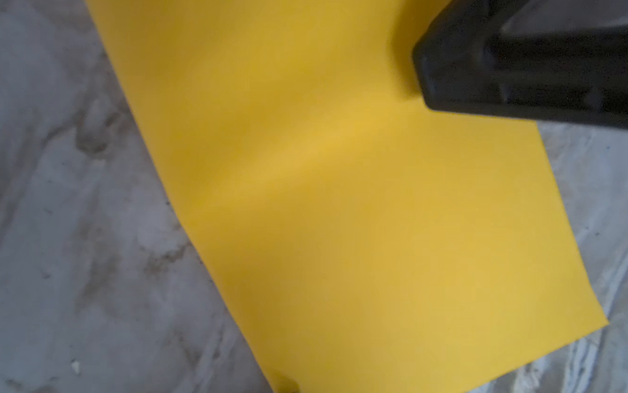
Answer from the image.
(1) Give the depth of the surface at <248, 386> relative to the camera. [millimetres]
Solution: 88
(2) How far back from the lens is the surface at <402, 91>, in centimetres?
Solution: 9.0
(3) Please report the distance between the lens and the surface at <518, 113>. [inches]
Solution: 2.9
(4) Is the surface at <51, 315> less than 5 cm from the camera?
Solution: Nope
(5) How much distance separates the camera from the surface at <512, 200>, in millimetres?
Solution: 97
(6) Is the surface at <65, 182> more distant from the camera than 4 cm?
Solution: Yep
